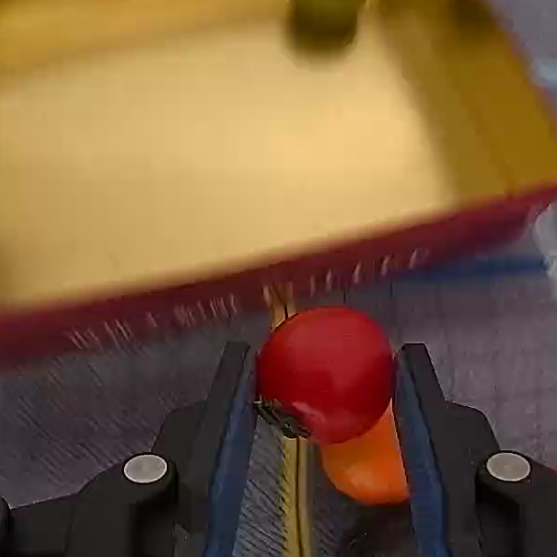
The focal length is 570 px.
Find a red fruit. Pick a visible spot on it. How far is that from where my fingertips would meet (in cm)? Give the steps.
Where the fingertips would meet: pixel (328, 373), depth ~ 12.9 cm
Red fruit: pixel (325, 369), depth ~ 11.2 cm
Forward = object depth - fingertip depth = 11.2 - 12.9 = -1.7 cm
Right of the fingertips ~ -0.1 cm
Down from the fingertips ~ -0.6 cm
Distance = sqrt(forward**2 + right**2 + down**2) = sqrt((-1.7)**2 + (-0.1)**2 + (-0.6)**2) = 1.8 cm
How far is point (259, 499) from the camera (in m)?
0.163
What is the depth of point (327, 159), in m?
0.223
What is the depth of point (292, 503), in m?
0.163
